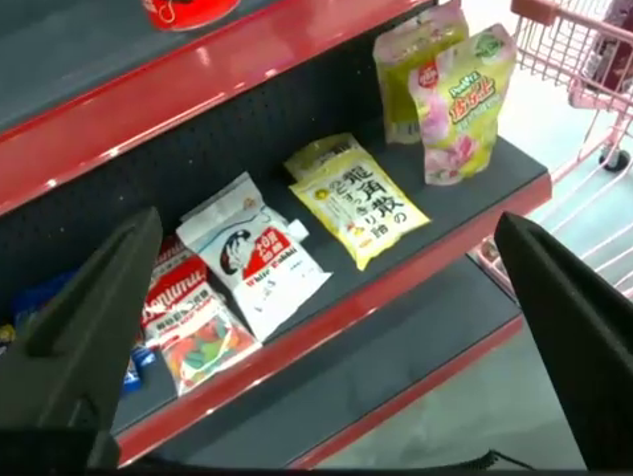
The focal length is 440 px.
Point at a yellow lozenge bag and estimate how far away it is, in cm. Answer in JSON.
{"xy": [460, 84], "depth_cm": 60.1}
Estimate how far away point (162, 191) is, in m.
0.710
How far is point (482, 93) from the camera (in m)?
0.621
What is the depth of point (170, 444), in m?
0.944
